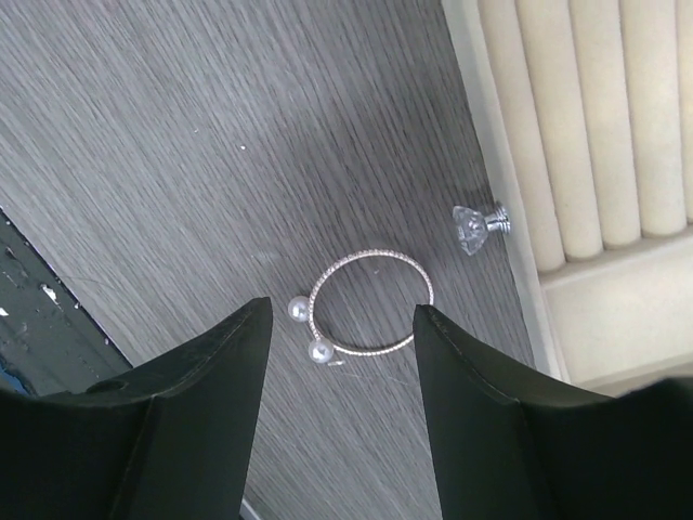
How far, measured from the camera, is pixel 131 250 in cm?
18.5

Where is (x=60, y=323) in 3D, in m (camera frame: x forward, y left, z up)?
(0.203, 0.139, -0.031)

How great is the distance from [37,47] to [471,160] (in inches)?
6.49

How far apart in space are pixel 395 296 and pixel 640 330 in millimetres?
113

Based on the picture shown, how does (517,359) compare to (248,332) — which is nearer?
(248,332)

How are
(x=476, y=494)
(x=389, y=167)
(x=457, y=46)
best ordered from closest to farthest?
(x=476, y=494), (x=457, y=46), (x=389, y=167)

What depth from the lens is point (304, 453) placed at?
0.239 meters

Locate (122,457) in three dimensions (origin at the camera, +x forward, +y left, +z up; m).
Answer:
(0.056, 0.030, -0.026)

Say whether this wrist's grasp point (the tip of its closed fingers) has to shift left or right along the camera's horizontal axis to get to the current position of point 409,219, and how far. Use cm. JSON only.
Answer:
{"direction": "right", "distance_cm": 2.8}

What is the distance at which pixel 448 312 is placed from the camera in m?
0.196

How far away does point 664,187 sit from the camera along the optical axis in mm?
153

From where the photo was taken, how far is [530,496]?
2.42 inches

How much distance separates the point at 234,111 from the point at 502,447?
0.144 meters

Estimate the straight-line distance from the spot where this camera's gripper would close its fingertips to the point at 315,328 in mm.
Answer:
48

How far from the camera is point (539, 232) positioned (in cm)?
16.1

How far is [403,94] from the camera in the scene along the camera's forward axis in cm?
15.6

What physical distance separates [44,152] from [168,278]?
0.227 ft

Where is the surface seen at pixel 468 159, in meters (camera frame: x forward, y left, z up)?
(0.166, -0.047, 0.039)

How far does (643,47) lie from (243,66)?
0.134 meters

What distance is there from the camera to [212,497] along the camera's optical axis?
8.8cm

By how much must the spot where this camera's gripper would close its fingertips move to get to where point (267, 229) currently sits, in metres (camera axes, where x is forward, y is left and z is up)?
(0.031, 0.031, 0.031)

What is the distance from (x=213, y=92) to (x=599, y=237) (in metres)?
0.156

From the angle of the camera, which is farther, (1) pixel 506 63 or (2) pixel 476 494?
(1) pixel 506 63

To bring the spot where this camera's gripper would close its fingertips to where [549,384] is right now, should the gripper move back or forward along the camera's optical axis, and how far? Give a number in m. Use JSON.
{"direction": "back", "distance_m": 0.072}

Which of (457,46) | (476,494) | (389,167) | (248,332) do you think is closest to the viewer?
(476,494)

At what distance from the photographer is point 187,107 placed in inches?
6.25
